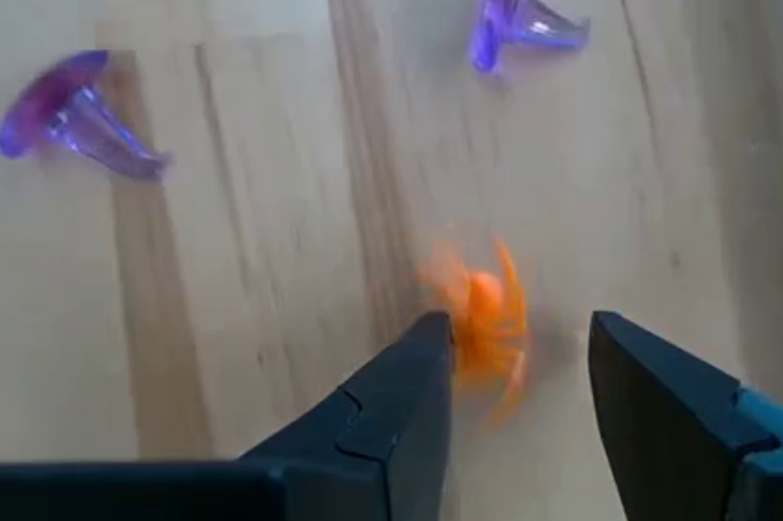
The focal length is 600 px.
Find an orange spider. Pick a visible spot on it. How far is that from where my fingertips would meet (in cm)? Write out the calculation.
Where the fingertips would meet: at (530, 336), depth ≈ 10.9 cm
Orange spider: at (489, 324), depth ≈ 11.3 cm
Forward = object depth - fingertip depth = 11.3 - 10.9 = 0.4 cm
Right of the fingertips ≈ -0.7 cm
Down from the fingertips ≈ -0.1 cm
Distance = √(forward² + right² + down²) = √(0.4² + (-0.7)² + (-0.1)²) = 0.8 cm
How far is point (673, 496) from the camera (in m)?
0.073
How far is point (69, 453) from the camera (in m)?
0.106
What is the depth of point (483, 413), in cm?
11.3
